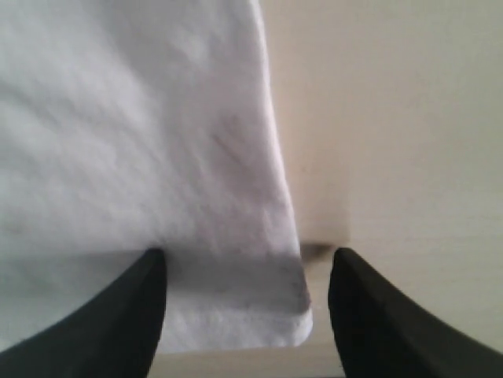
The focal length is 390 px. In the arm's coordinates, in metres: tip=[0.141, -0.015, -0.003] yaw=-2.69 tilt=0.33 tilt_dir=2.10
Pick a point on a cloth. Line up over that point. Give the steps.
Cloth: pixel (138, 141)
Spot straight below the gripper: (246, 251)
Error right in the picture ≈ -0.030 m
Error up in the picture ≈ 0.042 m
Picture right, in the arm's axes = (cos(yaw), sin(yaw)) = (cos(-2.69), sin(-2.69)) = (-0.900, -0.436)
Picture up, in the arm's axes = (-sin(yaw), cos(yaw)) = (0.436, -0.900)
Move = error right · picture right + error up · picture up = -0.030 · (-0.900, -0.436) + 0.042 · (0.436, -0.900) = (0.045, -0.025) m
New position = tip + move = (0.141, -0.015) + (0.045, -0.025) = (0.186, -0.040) m
Length of the move = √(0.045² + (-0.025)²) = 0.051 m
Lined up before the move (within 0.02 m)? 0.051 ≥ 0.02, so no
